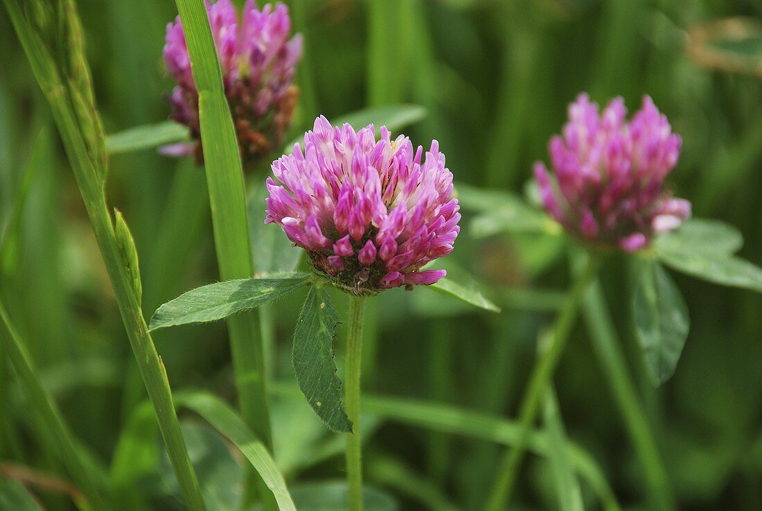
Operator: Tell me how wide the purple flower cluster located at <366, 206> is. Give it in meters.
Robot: approx. 0.026 meters
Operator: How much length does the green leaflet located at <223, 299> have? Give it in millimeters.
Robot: approx. 22 millimeters
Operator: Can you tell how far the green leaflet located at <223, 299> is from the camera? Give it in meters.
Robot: approx. 0.161 meters
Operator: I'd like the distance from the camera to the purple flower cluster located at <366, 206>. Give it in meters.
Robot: approx. 0.158 meters
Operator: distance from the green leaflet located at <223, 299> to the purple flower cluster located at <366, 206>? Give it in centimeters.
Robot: approx. 2.3 centimeters
